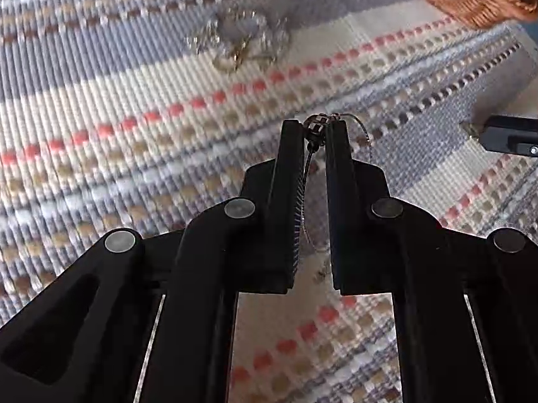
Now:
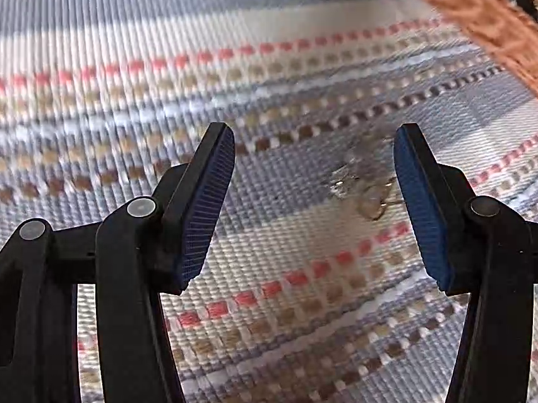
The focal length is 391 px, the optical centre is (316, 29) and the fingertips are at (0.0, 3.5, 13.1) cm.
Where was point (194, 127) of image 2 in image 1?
[81, 2]
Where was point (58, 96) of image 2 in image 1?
out of view
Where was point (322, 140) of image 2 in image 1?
[186, 11]
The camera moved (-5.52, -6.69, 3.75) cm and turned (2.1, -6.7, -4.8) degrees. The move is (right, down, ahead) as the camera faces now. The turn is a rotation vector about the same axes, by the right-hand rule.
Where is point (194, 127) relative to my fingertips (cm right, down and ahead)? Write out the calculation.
In image 1: (81, 2)
Lens distortion: too large to triangulate
Depth by eye ~ 17.9 cm
Right of the camera ~ -5.9 cm
Down from the camera ~ 4.8 cm
From the fingertips = (right, down, depth) - fingertips = (-5.9, 4.8, 17.9) - (0.0, 3.5, 13.1) = (-5.9, 1.3, 4.8) cm
Between the fingers? no
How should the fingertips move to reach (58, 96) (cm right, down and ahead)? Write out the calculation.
In image 1: out of view, so can't triangulate
Depth by eye ~ 15.7 cm
Right of the camera ~ -12.5 cm
Down from the camera ~ 3.3 cm
From the fingertips = (right, down, depth) - fingertips = (-12.5, 3.3, 15.7) - (0.0, 3.5, 13.1) = (-12.5, -0.2, 2.6) cm
Between the fingers? no
